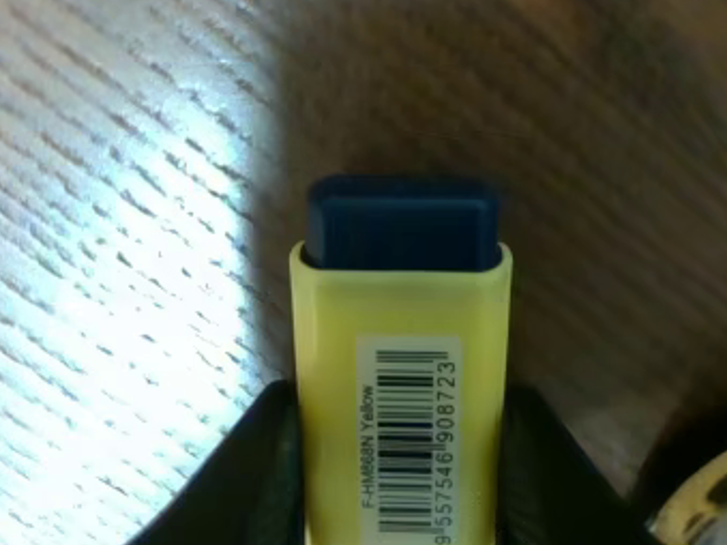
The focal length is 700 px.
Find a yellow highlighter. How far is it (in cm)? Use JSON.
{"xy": [402, 262], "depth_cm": 7.8}
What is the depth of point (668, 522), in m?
0.091
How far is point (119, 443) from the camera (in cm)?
10.2
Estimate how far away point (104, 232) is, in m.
0.092
